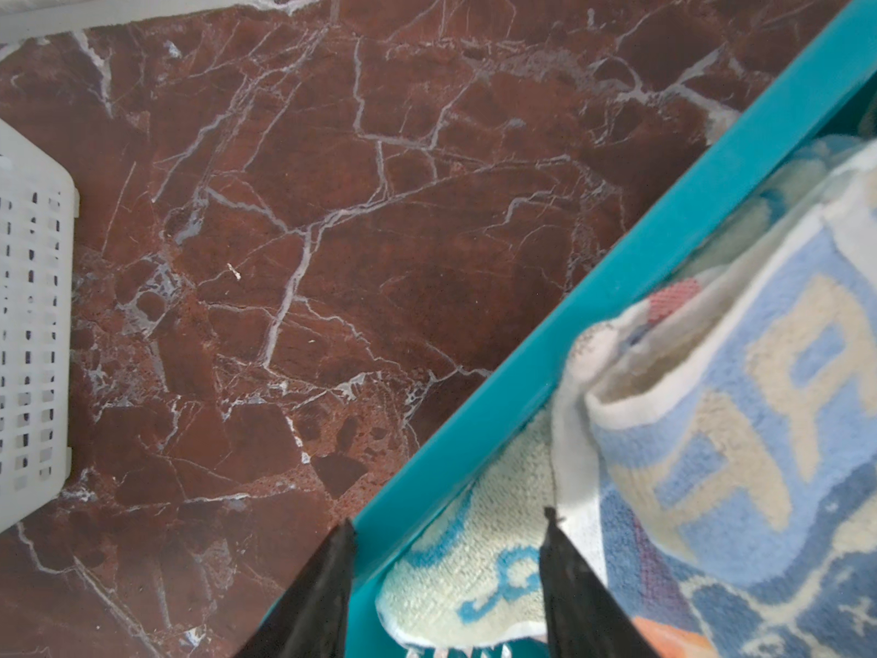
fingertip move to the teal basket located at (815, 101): 3.6 inches right; 3.7 inches up; 1.6 inches forward
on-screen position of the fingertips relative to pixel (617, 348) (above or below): below
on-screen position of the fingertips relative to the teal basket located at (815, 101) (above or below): below
